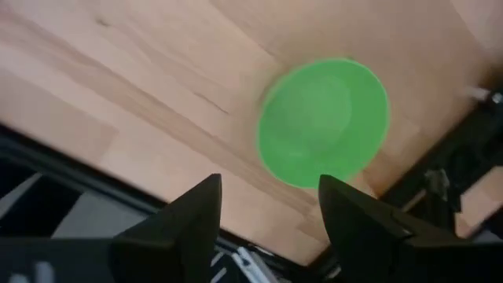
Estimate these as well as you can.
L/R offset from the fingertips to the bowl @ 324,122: 2.5 in to the right.
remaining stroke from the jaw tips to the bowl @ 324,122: 6.0 in.
